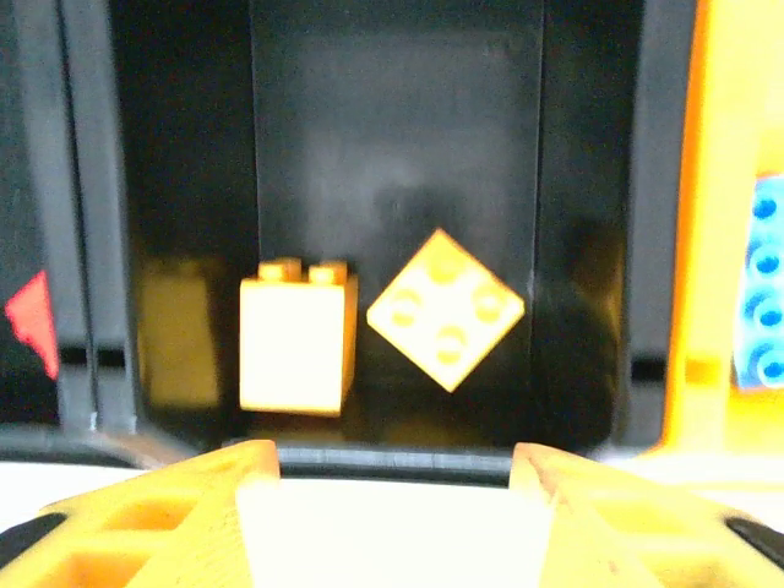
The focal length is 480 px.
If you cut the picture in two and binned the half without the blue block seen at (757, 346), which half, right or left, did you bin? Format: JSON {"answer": "left"}
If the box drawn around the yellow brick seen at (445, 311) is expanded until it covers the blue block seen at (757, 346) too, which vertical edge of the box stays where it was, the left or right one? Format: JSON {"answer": "left"}
